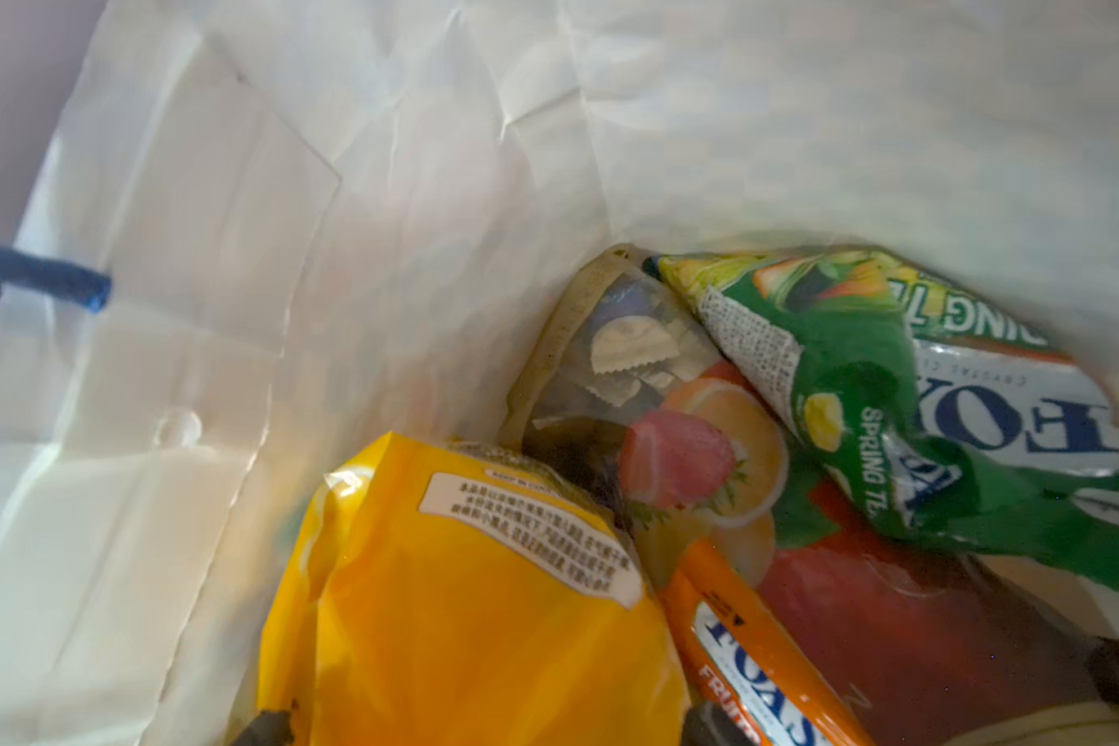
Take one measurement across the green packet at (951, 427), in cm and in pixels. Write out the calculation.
Real span ≈ 7.7 cm
Edge pixels: (862, 510), (1047, 338)
Span in pixels = √((1047 − 862)² + (510 − 338)²) = 253 px
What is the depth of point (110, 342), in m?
0.082
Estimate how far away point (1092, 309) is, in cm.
14.5
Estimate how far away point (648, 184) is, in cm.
18.8
